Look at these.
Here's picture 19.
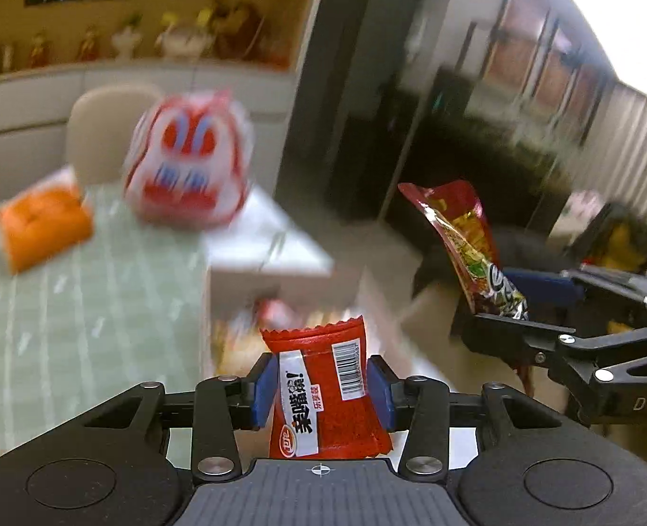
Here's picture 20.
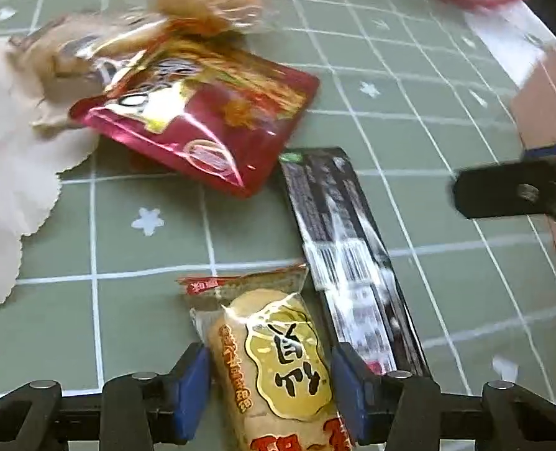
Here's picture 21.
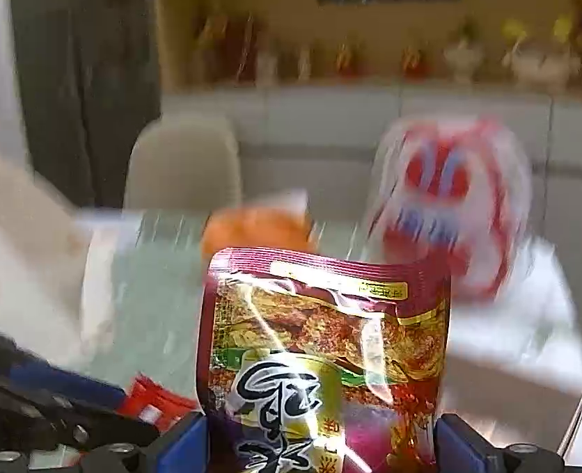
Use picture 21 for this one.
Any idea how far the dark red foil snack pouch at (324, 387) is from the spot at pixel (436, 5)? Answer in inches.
64.9 inches
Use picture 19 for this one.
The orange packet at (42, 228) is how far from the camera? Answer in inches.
14.9 inches
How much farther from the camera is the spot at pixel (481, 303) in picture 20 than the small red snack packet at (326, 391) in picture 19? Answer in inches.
3.1 inches
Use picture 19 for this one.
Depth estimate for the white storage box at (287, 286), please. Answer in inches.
16.7 inches
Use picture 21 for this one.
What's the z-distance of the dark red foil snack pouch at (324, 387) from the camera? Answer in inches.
4.9 inches
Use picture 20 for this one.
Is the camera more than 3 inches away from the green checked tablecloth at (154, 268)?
Yes
